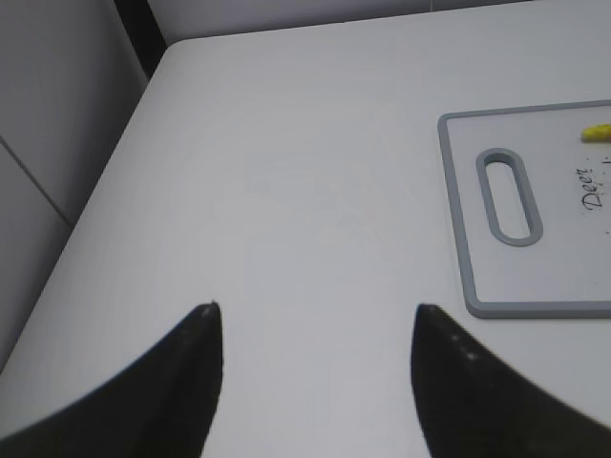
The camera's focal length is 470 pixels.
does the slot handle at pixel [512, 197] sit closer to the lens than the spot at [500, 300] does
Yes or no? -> No
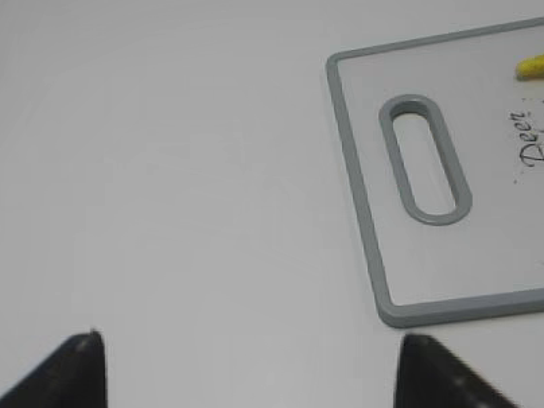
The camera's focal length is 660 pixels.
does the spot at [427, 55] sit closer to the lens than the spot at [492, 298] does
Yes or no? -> No
